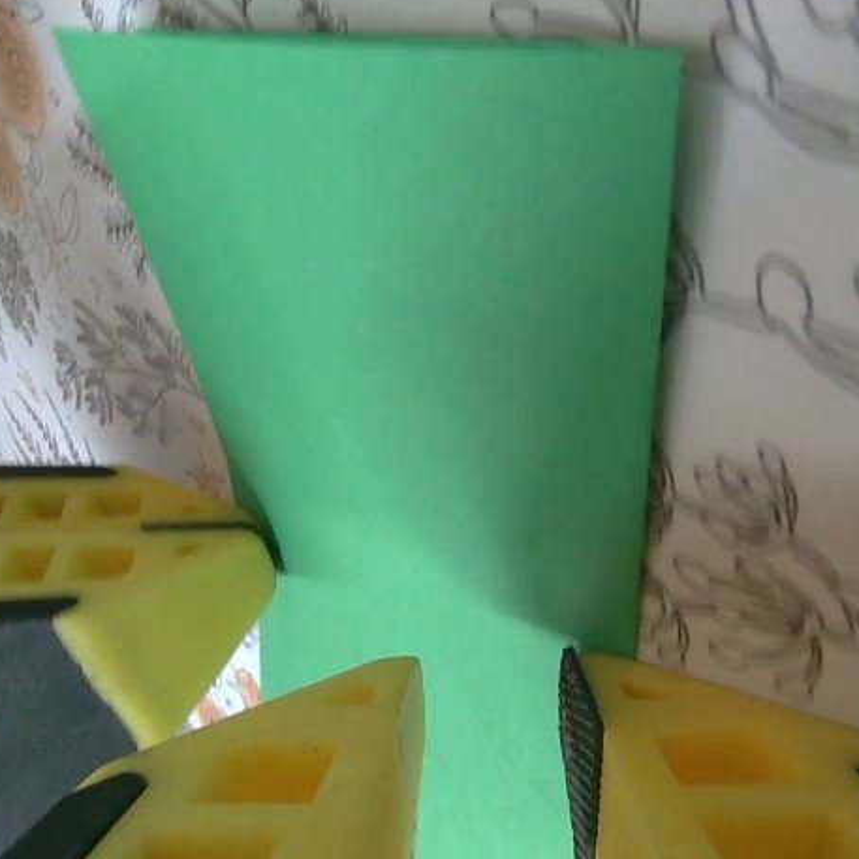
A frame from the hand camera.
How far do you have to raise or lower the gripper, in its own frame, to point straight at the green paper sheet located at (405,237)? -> 5.4 cm up
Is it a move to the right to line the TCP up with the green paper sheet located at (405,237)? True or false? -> false
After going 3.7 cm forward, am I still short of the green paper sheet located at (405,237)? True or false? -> false
